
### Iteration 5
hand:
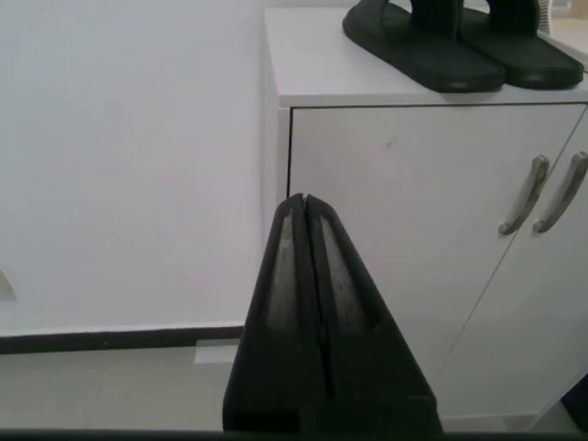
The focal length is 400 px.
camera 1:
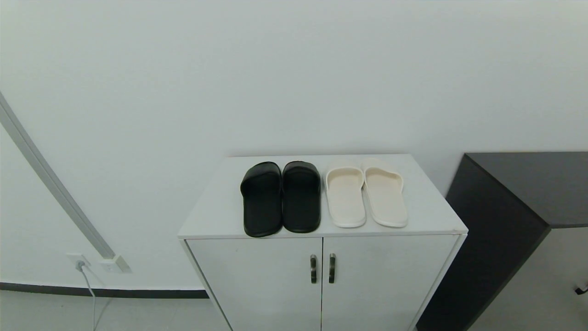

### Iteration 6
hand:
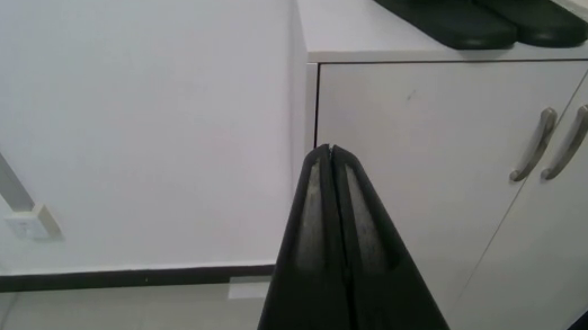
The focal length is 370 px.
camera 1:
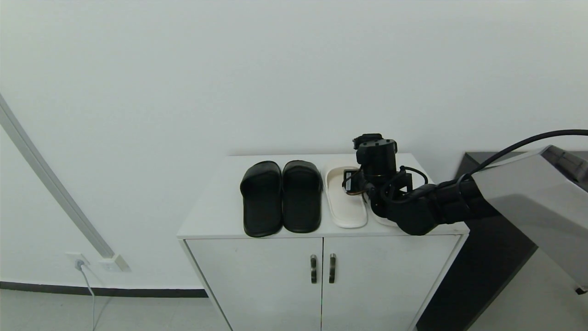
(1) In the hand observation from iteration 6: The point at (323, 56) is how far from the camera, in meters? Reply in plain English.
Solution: I'd estimate 0.280 metres.
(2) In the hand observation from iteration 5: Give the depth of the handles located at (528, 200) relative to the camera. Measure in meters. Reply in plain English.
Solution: About 0.360 metres from the camera.
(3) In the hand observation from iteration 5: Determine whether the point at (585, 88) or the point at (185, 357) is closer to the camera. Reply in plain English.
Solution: The point at (585, 88), by the look of it.
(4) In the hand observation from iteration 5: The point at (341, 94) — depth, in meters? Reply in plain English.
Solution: The point at (341, 94) sits about 0.284 metres away.
